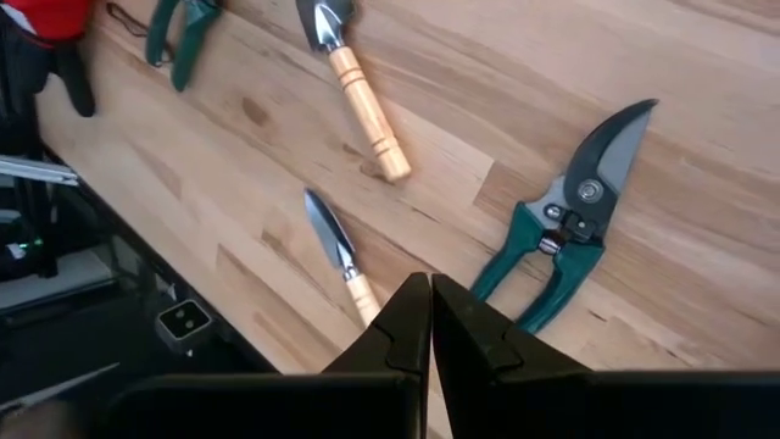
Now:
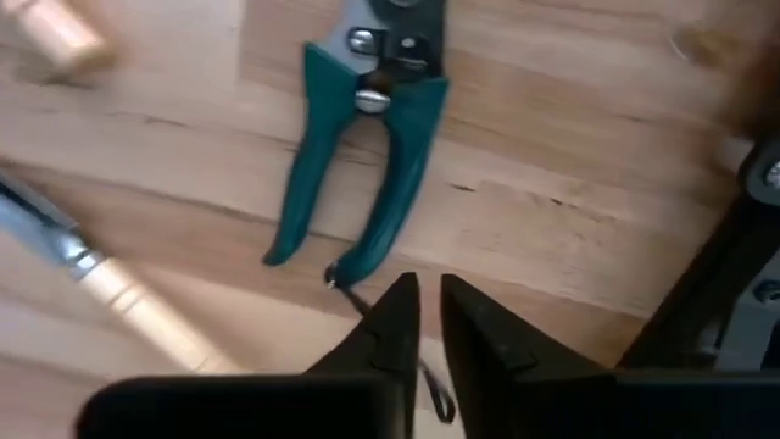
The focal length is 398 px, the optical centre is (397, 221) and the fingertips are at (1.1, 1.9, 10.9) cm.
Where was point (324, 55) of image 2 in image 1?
[528, 211]
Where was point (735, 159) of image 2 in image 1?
out of view
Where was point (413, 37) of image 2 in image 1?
[586, 221]
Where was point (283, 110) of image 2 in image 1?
[492, 229]
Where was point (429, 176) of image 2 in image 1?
[574, 299]
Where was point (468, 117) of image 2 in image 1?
[613, 272]
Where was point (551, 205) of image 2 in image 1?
[666, 354]
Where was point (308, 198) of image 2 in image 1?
[492, 285]
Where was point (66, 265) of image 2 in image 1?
[342, 270]
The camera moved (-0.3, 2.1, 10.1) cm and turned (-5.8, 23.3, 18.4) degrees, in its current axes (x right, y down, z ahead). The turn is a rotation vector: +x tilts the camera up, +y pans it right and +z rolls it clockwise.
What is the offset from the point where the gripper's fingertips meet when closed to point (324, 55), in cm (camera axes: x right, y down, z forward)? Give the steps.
In image 1: (528, 211)
Lens distortion: small
With the camera's turn undone = (528, 211) rotated by (5.8, -23.3, -18.4) degrees = (349, 158)
Disparity in y = 158 - 55 = 103 px
Pixels from centre = 158 - 221 = -63 px
Depth = (focal length · move down - pixels from centre · move ahead) / disparity = (398 · 2.1 - (-63) · 10.1) / 103 = (835.8 - (-636.3)) / 103 = 1472.1 / 103 = 14.3 cm
Right of the camera = (x - centre x) · depth / focal length = (324 - 397) · 14.3 / 398 = -2.6 cm
Down from the camera = (y - centre y) · depth / focal length = (55 - 221) · 14.3 / 398 = -6.0 cm
From the fingertips = (right, down, depth) - fingertips = (-2.6, -6.0, 14.3) - (1.1, 1.9, 10.9) = (-3.7, -7.9, 3.4) cm
If I closed now, would that point be between the fingertips? no
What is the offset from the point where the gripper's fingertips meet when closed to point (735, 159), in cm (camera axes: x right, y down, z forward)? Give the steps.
In image 1: out of view, so can't triangulate
Depth by eye ≈ 15.6 cm
Right of the camera ≈ 13.4 cm
Down from the camera ≈ -2.5 cm
From the fingertips = (right, down, depth) - fingertips = (13.4, -2.5, 15.6) - (1.1, 1.9, 10.9) = (12.3, -4.4, 4.7) cm
If I closed now, would that point be between the fingertips? no
